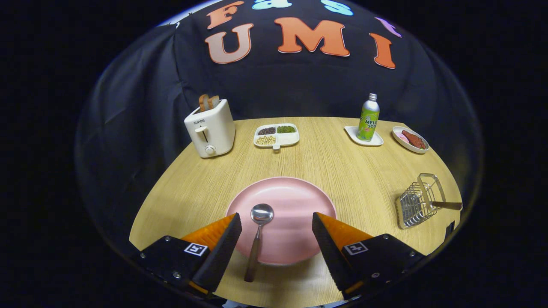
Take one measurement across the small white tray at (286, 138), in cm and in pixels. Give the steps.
Real size ≈ 15.8 cm
Opposite edges: (253, 138), (299, 135)
Apparent size = √((299 − 253)² + (138 − 135)²) = 46 px
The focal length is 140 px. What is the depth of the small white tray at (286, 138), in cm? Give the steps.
Distance from the camera = focal length × real size / apparent size = 140 × 15.8 / 46 = 48.1 cm
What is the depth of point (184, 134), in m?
0.770
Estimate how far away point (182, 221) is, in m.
0.243
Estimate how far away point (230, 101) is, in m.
0.706
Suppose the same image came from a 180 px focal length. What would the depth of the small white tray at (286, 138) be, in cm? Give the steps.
Distance from the camera = focal length × real size / apparent size = 180 × 15.8 / 46 = 61.8 cm
